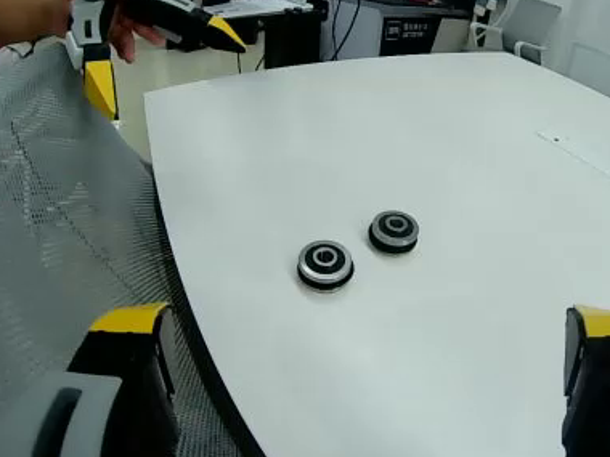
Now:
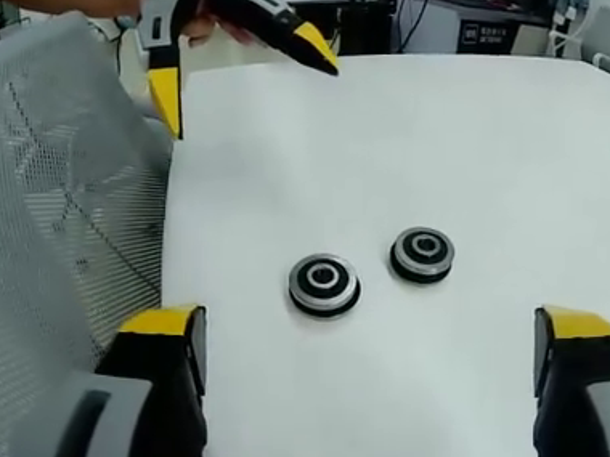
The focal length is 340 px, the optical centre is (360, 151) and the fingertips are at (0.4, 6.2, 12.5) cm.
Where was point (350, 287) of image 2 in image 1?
[347, 264]
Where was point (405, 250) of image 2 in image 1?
[381, 229]
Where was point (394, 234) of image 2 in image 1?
[369, 217]
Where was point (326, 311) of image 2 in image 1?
[330, 284]
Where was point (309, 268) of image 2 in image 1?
[313, 251]
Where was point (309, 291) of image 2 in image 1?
[315, 269]
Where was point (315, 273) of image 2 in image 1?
[319, 255]
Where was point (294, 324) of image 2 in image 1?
[305, 298]
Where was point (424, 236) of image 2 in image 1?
[394, 217]
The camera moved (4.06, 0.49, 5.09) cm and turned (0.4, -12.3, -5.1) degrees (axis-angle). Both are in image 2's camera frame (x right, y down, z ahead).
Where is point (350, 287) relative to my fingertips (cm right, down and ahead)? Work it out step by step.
In image 1: (347, 264)
Lens distortion: small
Without the rotation = (347, 264) rotated by (-0.4, 12.3, 5.1) degrees = (410, 270)
Parallax in x = 410 − 350 = 60 px
Pixels from centre = 410 − 360 = 50 px
Depth = (focal length × move right − pixels from centre × move ahead) / parallax = (340 × 4.06 − 50 × 5.09) / 60 = (1380.4 − 254.5) / 60 = 1125.9 / 60 = 18.8 cm
Right of the camera ≈ -0.6 cm
Down from the camera ≈ 8.0 cm
Offset = (right, down, depth) − fingertips = (-0.6, 8.0, 18.8) − (0.4, 6.2, 12.5) = (-1.0, 1.8, 6.3) cm
Between the fingers? no
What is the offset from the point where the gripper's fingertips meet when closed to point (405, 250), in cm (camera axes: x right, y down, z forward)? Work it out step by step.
In image 1: (381, 229)
Lens distortion: small
Without the rotation = (381, 229) rotated by (-0.4, 12.3, 5.1) degrees = (449, 239)
Parallax in x = 449 − 405 = 44 px
Pixels from centre = 449 − 360 = 89 px
Depth = (focal length × move right − pixels from centre × move ahead) / parallax = (340 × 4.06 − 89 × 5.09) / 44 = (1380.4 − 453.01) / 44 = 927.39 / 44 = 21.1 cm
Right of the camera ≈ 2.9 cm
Down from the camera ≈ 6.4 cm
Offset = (right, down, depth) − fingertips = (2.9, 6.4, 21.1) − (0.4, 6.2, 12.5) = (2.5, 0.2, 8.6) cm
Between the fingers? no
